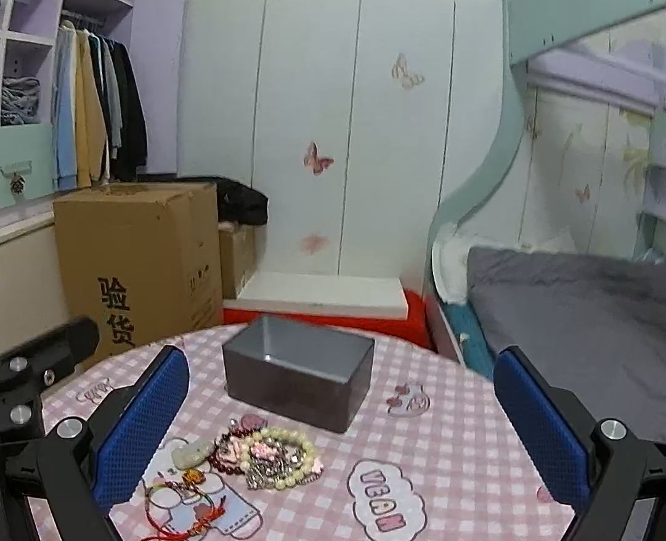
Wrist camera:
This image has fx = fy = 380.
The depth of the spot at pixel (x=380, y=480) is 11.9 in.
The z-distance from the camera to the spot at pixel (x=594, y=275) is 46.6 in.
Along the camera's viewing axis, the spot at pixel (x=515, y=208) is 58.8 in out.
The distance from the camera to the spot at pixel (x=206, y=255) comes out to 44.1 in.
Checking the spot at pixel (x=625, y=161) against the spot at pixel (x=54, y=194), the one with less depth is the spot at pixel (x=54, y=194).
The scene depth at the spot at pixel (x=453, y=307) is 50.1 in.
